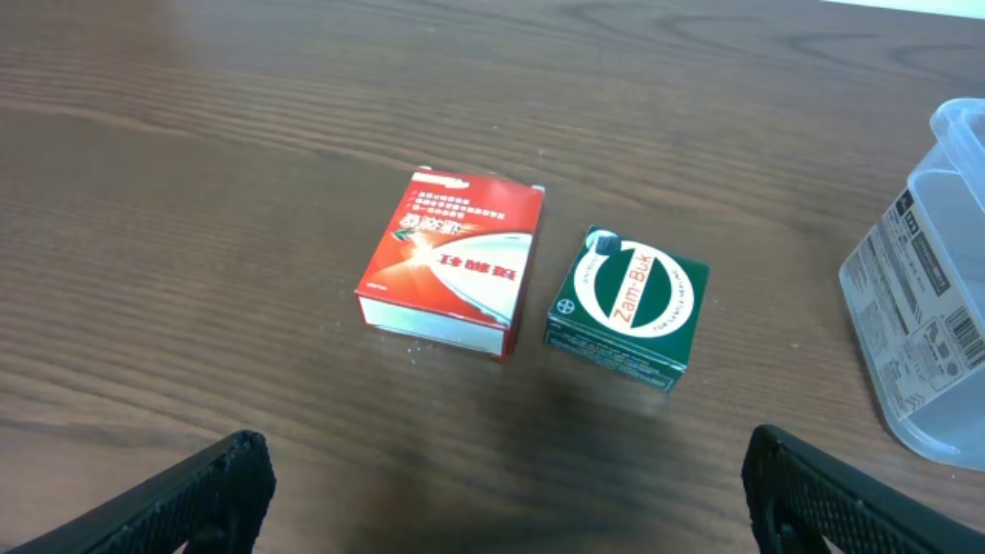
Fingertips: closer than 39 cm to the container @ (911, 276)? Yes.
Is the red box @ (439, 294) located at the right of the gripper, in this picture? No.
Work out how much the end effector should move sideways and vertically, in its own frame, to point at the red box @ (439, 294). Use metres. Aligning the claw with the red box @ (439, 294) in gripper coordinates takes 0.025 m left and 0.032 m down.
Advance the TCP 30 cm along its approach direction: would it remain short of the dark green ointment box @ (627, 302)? No.
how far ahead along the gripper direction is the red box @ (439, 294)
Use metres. About 0.125 m along the axis.
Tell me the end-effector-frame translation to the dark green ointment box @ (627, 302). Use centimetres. Move the gripper 6.0 cm right, 3.7 cm down and 12.8 cm forward.
